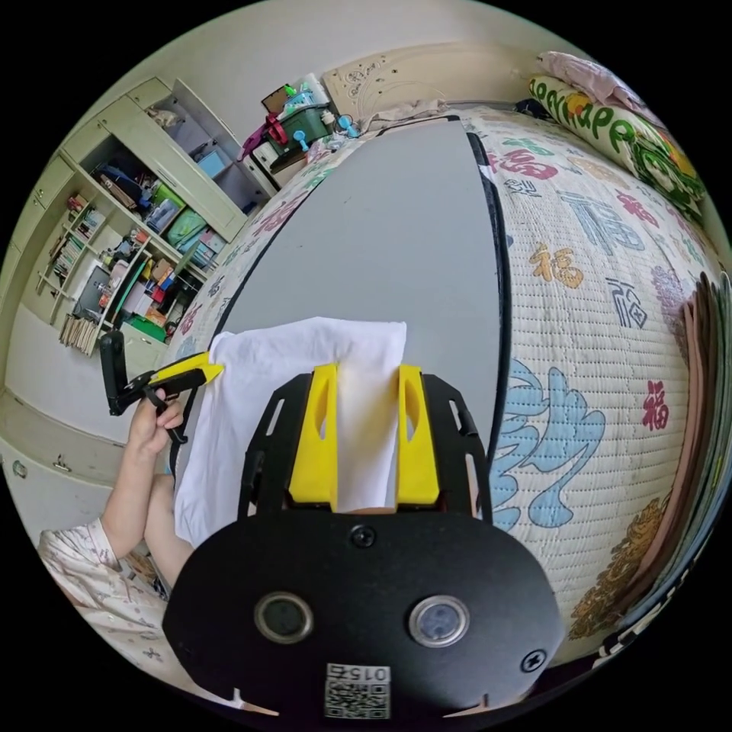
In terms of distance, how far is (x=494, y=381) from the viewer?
0.18 meters

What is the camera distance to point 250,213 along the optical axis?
223.9 centimetres

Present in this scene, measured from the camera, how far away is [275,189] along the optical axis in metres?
1.72

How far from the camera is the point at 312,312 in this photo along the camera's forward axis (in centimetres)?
30.7

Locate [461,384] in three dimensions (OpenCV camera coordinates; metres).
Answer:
(0.086, 0.009, 0.187)

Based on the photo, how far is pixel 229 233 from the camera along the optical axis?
209.3 cm

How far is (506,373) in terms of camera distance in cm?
17.7

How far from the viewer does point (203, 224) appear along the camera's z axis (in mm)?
1776

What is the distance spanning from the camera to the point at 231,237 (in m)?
2.14

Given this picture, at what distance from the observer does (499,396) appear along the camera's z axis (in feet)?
0.56
